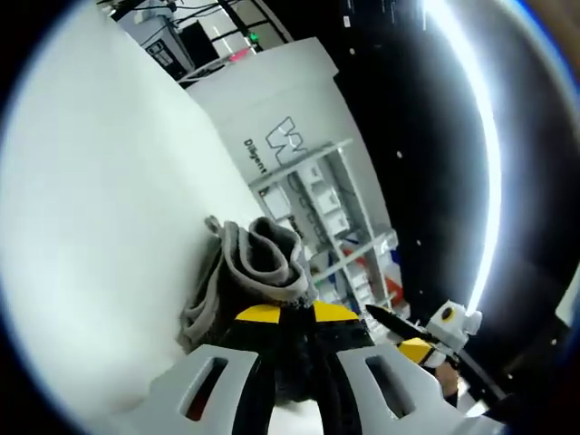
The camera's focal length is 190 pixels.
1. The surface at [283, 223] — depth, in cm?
258.9 centimetres
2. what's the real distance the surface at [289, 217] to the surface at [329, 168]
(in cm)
96.7 centimetres
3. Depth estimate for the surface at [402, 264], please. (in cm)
380.1 centimetres
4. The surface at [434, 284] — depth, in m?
2.929 metres
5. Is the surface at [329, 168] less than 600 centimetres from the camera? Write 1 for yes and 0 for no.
1
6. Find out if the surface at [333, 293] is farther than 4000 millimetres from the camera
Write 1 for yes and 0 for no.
0
